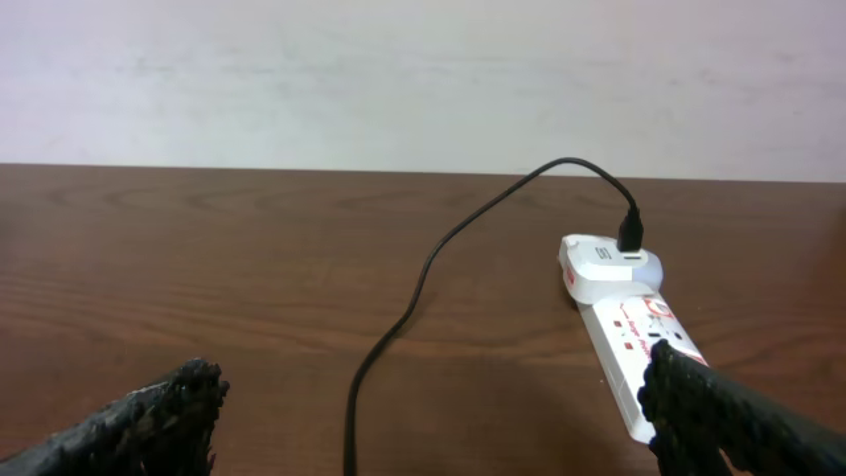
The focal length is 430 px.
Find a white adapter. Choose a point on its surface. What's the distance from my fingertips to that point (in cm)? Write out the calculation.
Where the fingertips would meet: pixel (418, 393), depth ≈ 9.5 cm
White adapter: pixel (612, 278), depth ≈ 32.5 cm
Ahead = object depth - fingertip depth = 32.5 - 9.5 = 23.0 cm
Right of the fingertips ≈ 14.7 cm
Down from the fingertips ≈ -0.3 cm
Total distance = √(ahead² + right² + down²) = √(23.0² + 14.7² + (-0.3)²) = 27.3 cm
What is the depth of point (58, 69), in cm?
57.5
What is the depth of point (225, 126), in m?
0.601
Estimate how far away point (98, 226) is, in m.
0.489
